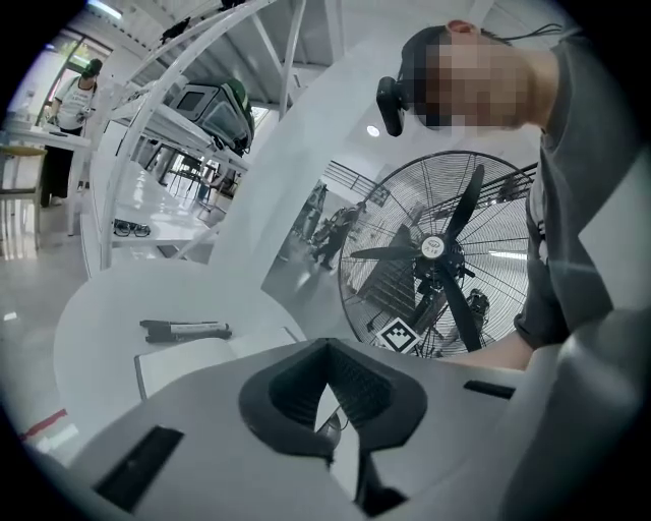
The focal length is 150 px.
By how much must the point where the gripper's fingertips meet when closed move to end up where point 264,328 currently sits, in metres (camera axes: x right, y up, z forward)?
(-0.149, -0.106, 0.222)

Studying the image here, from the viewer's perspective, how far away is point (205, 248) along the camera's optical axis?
625mm

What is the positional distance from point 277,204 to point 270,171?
0.144 meters

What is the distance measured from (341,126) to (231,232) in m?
0.675

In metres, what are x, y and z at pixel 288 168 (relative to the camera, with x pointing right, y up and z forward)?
(-0.142, 0.362, 0.537)

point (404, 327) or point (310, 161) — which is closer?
point (404, 327)

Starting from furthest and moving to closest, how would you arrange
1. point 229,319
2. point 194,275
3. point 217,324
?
point 194,275, point 229,319, point 217,324

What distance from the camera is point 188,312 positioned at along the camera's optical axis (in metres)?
0.237

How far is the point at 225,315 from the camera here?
29.3cm

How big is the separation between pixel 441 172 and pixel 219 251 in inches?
38.68

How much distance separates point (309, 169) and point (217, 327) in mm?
640

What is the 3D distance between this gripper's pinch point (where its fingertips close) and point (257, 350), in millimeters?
233

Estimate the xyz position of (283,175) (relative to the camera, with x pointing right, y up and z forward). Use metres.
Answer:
(-0.162, 0.335, 0.543)

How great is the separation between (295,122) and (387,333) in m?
0.801

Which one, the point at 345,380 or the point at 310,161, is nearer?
the point at 345,380

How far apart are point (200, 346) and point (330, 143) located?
0.791 metres

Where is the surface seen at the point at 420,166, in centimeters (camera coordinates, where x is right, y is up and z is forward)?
(38.2, 37.7, 49.4)

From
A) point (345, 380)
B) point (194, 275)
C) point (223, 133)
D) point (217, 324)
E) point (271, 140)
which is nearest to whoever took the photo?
point (345, 380)

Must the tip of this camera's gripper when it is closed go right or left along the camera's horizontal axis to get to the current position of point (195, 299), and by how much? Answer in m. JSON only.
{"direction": "left", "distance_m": 0.293}

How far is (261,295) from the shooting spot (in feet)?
1.457

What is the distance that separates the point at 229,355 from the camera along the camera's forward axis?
0.689ft

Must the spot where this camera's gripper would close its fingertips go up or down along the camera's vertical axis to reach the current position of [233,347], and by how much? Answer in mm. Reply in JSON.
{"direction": "down", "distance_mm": 103}

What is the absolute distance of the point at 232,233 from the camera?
0.601 metres

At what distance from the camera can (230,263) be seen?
620mm

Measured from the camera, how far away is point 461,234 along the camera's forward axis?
0.370 meters

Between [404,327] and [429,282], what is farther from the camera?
[429,282]

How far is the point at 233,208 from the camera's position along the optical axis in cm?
58.6
